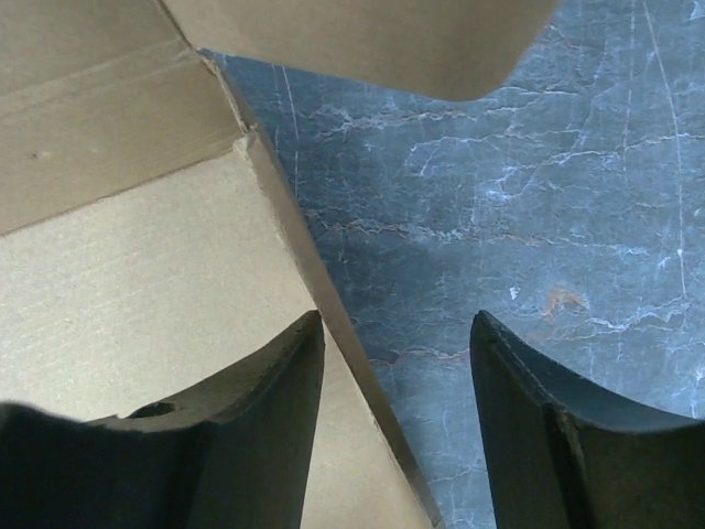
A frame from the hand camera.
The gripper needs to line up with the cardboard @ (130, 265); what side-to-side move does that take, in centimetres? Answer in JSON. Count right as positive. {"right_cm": -8.5}
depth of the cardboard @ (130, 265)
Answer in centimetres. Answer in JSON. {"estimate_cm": 15.1}
